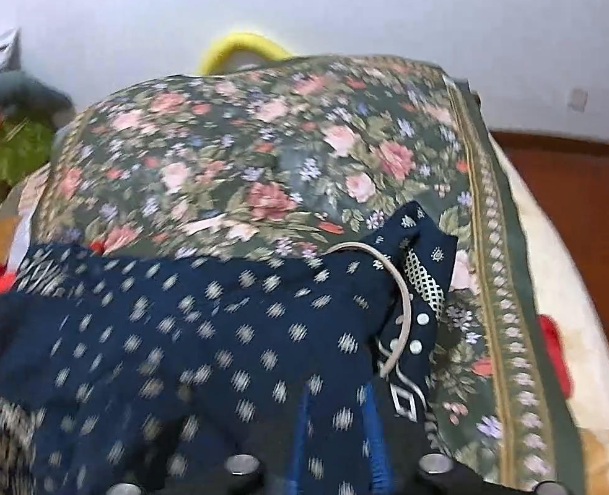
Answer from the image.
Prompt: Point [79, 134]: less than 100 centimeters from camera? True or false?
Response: true

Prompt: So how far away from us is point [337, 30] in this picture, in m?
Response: Point [337, 30] sits about 1.167 meters away.

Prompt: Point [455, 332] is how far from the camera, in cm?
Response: Its depth is about 30.9 centimeters.

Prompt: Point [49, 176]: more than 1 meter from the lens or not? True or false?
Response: false

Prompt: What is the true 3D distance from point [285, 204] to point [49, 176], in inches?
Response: 18.7 inches or so.

